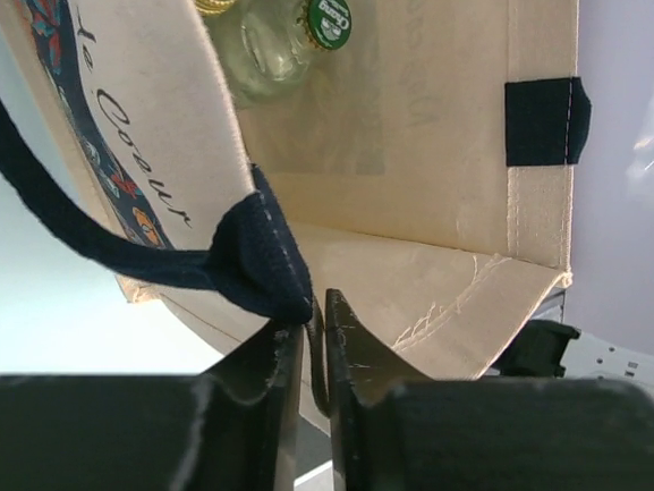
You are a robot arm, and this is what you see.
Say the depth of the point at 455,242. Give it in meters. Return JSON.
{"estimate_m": 0.239}
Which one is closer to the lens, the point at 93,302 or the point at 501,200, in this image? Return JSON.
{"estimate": "point at 501,200"}
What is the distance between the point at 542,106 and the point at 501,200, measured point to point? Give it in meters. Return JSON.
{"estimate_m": 0.047}
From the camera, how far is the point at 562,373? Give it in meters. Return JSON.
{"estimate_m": 0.491}
